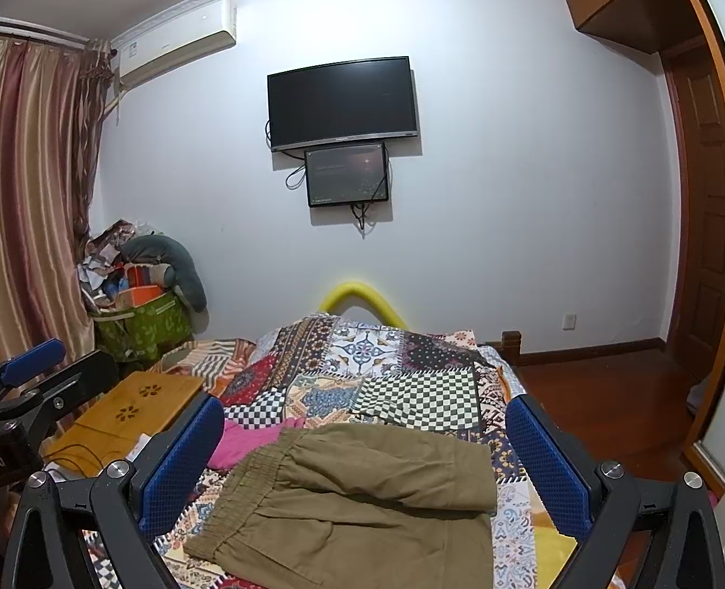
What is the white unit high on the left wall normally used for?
Cooling or heating the room

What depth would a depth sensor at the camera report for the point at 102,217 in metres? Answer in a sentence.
The point at 102,217 lies at roughly 1.77 m from the camera.

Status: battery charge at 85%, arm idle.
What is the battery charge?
85%

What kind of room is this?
It looks like a bedroom, with a bed covered in a patterned spread.

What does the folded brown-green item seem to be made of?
It seems to be made of woven fabric.

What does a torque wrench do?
It tightens a bolt or nut to a chosen amount of torque.

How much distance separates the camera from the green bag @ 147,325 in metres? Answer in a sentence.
From the viewpoint of this photo, the green bag @ 147,325 is 1.48 m away.

